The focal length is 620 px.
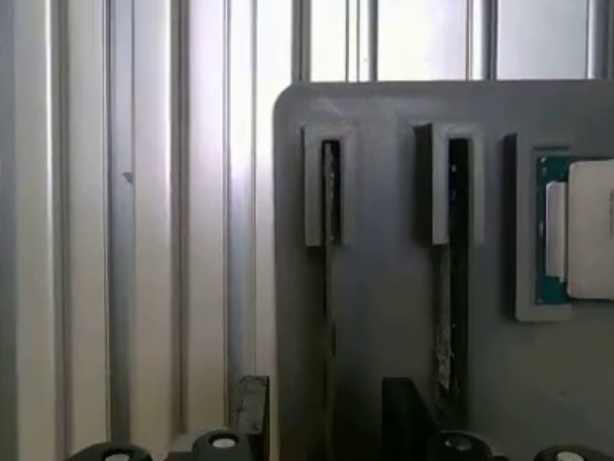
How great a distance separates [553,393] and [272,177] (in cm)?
11.5

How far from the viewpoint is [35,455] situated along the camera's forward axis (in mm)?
210

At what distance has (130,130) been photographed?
205 mm

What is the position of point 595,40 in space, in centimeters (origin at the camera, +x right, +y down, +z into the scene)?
(9.6, -6.3, 20.7)

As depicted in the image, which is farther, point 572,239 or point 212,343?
point 212,343

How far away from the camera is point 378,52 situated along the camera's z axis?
20.3 cm

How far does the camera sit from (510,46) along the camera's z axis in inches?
8.04

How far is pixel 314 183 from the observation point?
177 mm

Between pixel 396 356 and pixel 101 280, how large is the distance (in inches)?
3.97

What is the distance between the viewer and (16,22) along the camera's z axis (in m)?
0.20

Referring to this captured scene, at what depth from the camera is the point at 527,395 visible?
20.6 cm

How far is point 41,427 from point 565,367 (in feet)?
0.58

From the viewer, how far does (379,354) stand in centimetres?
20.4

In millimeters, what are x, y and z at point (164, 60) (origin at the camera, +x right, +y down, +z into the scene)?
(-47, -56, 202)

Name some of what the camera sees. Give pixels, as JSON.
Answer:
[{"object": "ram", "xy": [332, 262]}]

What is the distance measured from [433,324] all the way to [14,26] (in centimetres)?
16.9
